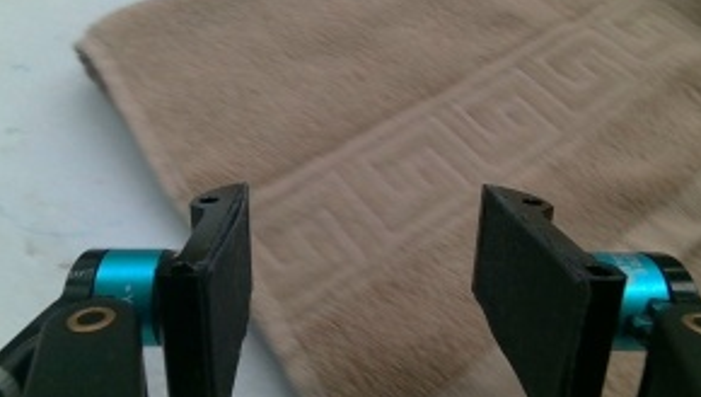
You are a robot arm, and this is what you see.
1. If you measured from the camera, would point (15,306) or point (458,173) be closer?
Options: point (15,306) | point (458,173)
point (15,306)
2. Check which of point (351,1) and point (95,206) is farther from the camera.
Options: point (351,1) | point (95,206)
point (351,1)
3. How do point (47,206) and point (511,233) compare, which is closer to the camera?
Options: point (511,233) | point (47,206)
point (511,233)
